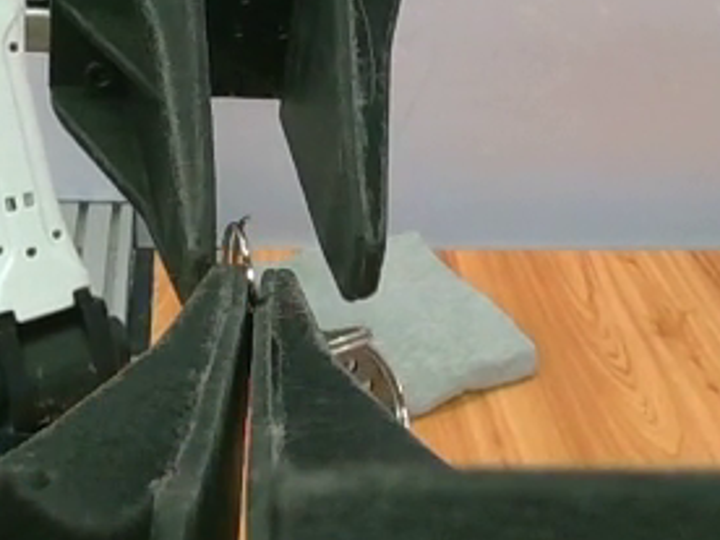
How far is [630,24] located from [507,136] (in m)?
0.15

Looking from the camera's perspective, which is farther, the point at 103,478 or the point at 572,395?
the point at 572,395

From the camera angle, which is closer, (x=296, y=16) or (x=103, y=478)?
(x=103, y=478)

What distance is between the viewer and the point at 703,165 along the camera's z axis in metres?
0.99

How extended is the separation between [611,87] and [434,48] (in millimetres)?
172

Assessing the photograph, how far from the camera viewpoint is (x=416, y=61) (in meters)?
0.88

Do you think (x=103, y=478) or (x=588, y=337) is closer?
(x=103, y=478)

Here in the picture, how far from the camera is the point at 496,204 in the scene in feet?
3.23

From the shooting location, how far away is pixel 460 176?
0.96m

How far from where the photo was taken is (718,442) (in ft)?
2.56

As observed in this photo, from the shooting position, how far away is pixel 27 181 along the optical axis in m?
0.56

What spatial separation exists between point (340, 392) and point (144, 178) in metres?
0.11

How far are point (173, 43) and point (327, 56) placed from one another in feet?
0.11

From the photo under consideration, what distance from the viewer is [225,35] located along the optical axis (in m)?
0.22

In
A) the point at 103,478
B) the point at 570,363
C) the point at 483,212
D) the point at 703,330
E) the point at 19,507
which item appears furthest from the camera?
the point at 483,212

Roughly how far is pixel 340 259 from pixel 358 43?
1.51 inches

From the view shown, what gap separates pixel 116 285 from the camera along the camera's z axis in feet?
2.76

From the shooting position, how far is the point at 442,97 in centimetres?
90.2

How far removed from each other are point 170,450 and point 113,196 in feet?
2.86

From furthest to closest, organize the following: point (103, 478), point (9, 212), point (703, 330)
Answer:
point (703, 330) > point (9, 212) > point (103, 478)

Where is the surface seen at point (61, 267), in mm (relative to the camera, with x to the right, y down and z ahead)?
(-173, -2, 580)

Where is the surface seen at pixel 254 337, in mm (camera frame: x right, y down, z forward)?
(-12, 8, 118)

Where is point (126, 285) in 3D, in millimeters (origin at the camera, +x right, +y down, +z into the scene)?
(-195, 12, 843)
